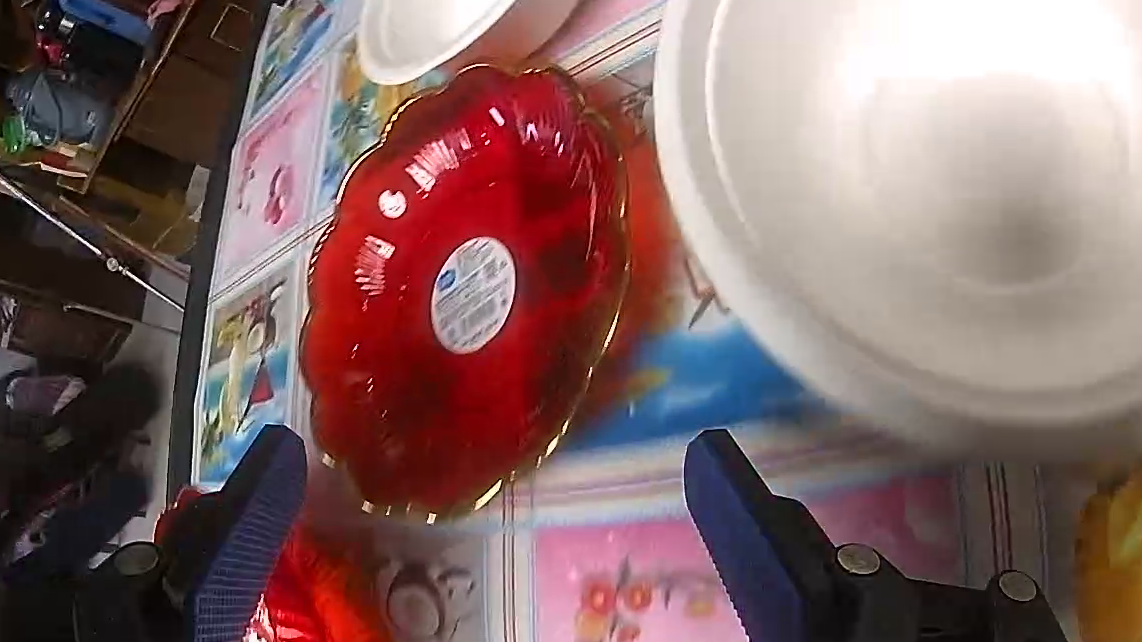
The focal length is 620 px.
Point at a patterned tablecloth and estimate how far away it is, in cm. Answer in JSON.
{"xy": [674, 633], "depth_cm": 13.6}
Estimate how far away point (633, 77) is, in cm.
20.1
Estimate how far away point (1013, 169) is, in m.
0.107
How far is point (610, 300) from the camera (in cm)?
15.3
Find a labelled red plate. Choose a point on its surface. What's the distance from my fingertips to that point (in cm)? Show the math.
Where the fingertips would meet: at (494, 440), depth ≈ 12.9 cm
Labelled red plate: at (464, 288), depth ≈ 23.1 cm
Forward = object depth − fingertip depth = 23.1 − 12.9 = 10.2 cm
Right of the fingertips ≈ -1.1 cm
Down from the fingertips ≈ -3.0 cm
Distance = √(forward² + right² + down²) = √(10.2² + (-1.1)² + (-3.0)²) = 10.7 cm
